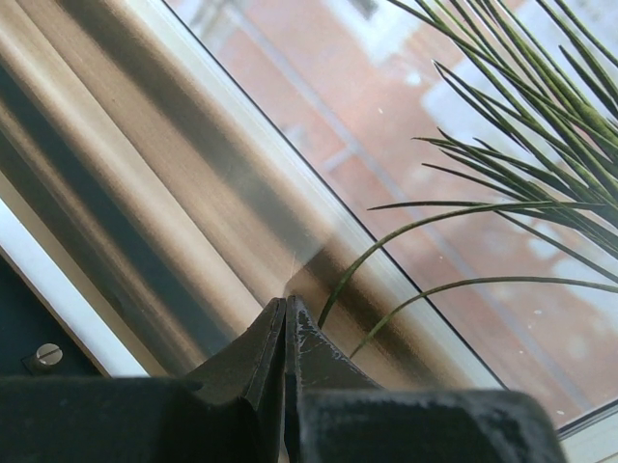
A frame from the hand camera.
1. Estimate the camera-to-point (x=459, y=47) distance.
Depth: 118 mm.
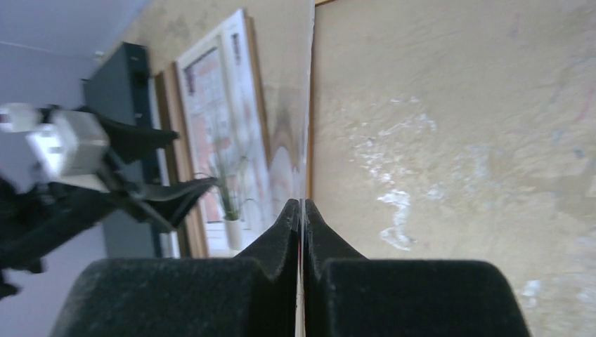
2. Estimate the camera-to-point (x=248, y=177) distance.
Depth: 433 mm.
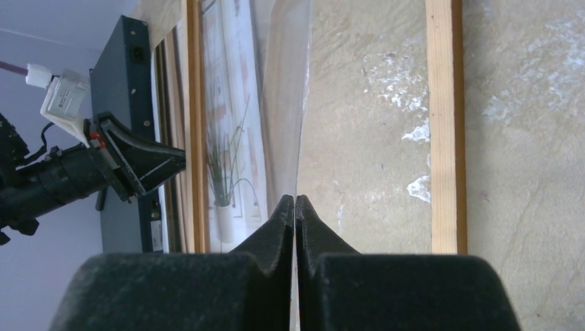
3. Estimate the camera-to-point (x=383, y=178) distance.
Depth: 225 mm.
